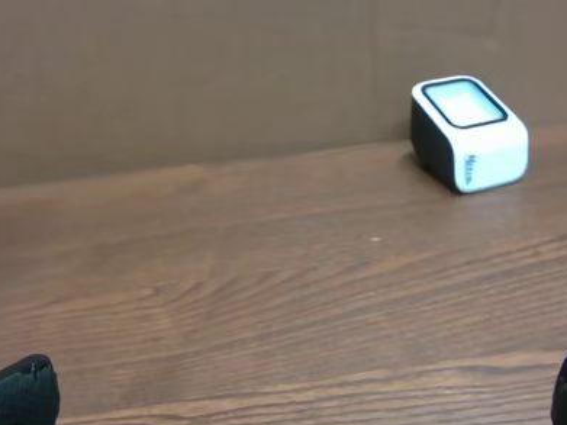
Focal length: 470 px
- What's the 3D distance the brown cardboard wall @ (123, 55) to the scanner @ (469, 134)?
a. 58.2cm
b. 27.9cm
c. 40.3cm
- c
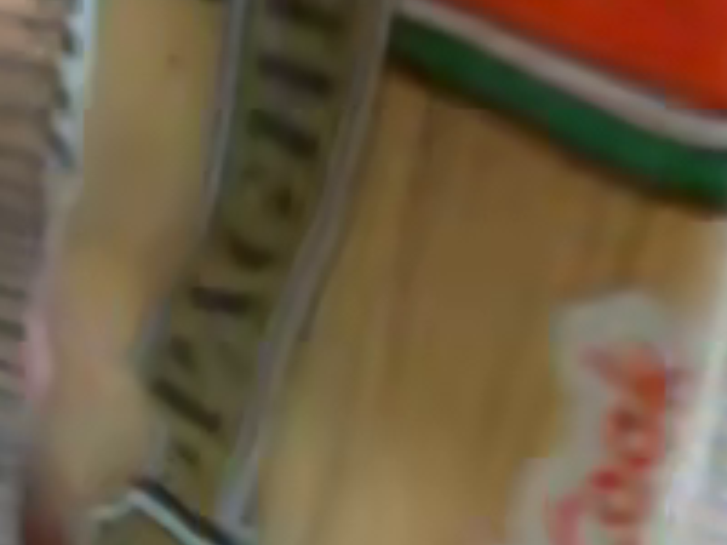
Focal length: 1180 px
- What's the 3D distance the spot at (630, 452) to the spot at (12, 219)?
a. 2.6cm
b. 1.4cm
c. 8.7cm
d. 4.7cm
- c
